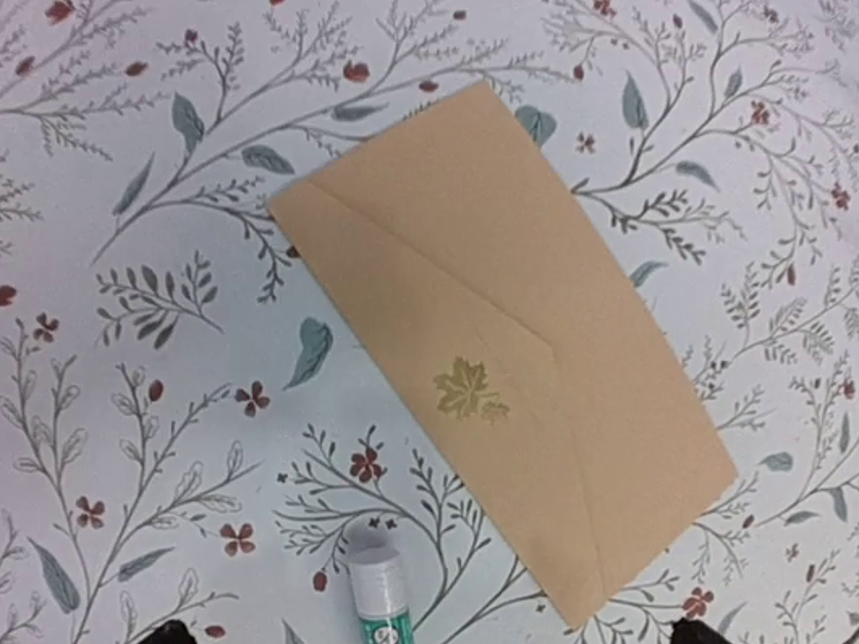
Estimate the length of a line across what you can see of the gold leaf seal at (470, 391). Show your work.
Physical span ≈ 2.2 cm
Endpoints: (439, 410), (488, 382)
Span in pixels = √((488 - 439)² + (410 - 382)²) = 56 px
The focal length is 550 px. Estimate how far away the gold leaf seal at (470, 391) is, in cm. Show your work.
Depth = focal length × physical span / span in pixels = 550 × 2.2 / 56 = 21.6 cm
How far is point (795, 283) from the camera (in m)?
0.248
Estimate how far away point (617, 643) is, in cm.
22.7
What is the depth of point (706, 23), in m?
0.242
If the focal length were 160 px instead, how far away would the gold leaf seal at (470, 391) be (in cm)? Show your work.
Depth = focal length × physical span / span in pixels = 160 × 2.2 / 56 = 6.3 cm
